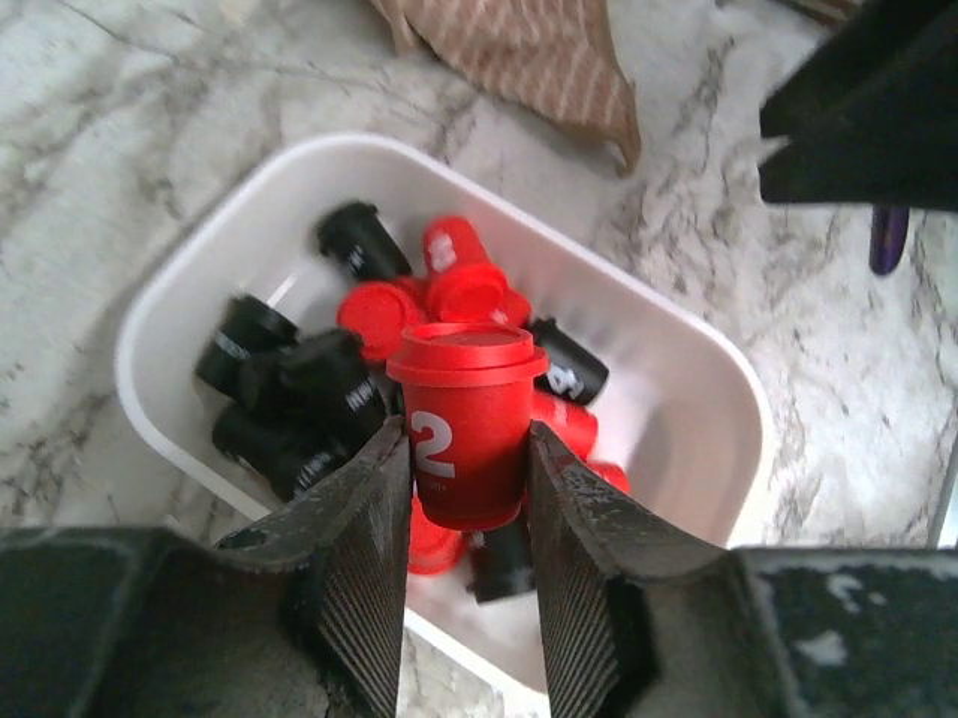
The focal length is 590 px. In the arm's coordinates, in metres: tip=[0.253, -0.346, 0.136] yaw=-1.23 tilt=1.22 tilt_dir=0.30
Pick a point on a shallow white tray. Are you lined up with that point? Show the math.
Shallow white tray: pixel (683, 412)
Where the gripper would land if it went straight down: (453, 431)
Error right in the picture: about 0.123 m
Error up in the picture: about 0.040 m
Picture right, in the arm's axes = (cos(yaw), sin(yaw)) = (cos(-1.23), sin(-1.23)) = (0.334, -0.942)
Picture up, in the arm's axes = (-sin(yaw), cos(yaw)) = (0.942, 0.334)
Move = error right * picture right + error up * picture up = 0.123 * (0.334, -0.942) + 0.040 * (0.942, 0.334) = (0.079, -0.103) m
New position = tip + move = (0.253, -0.346) + (0.079, -0.103) = (0.332, -0.449) m
Length of the move = sqrt(0.079^2 + (-0.103)^2) = 0.130 m
Lined up (within 0.02 m)? 0.130 >= 0.02, so no
